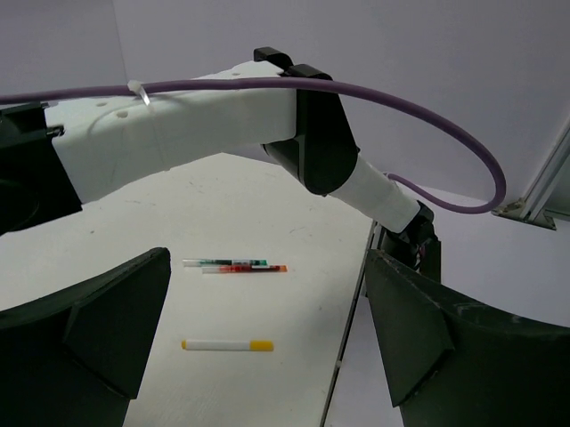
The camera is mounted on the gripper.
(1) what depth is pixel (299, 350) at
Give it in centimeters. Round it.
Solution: 48 cm
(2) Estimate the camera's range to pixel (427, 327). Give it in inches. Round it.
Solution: 3 in
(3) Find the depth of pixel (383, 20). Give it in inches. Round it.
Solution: 26 in
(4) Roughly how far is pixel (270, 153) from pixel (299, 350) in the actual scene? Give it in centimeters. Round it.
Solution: 28 cm
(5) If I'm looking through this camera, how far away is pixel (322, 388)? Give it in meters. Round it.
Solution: 0.44 m
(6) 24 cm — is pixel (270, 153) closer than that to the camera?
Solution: Nope
